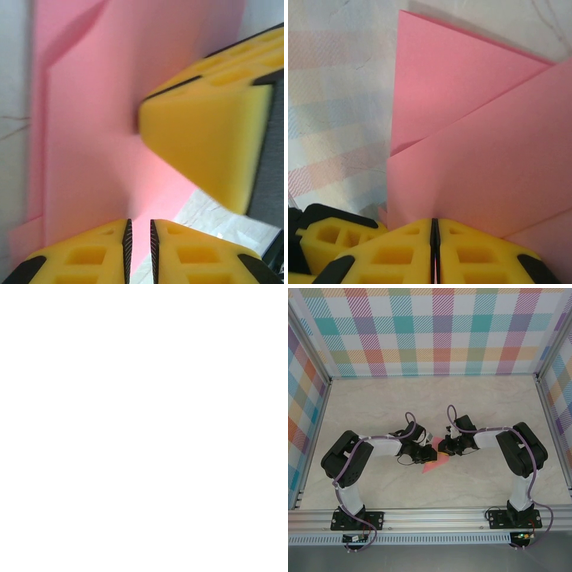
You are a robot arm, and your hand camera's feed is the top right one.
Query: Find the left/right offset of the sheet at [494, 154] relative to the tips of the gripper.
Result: right: 16mm
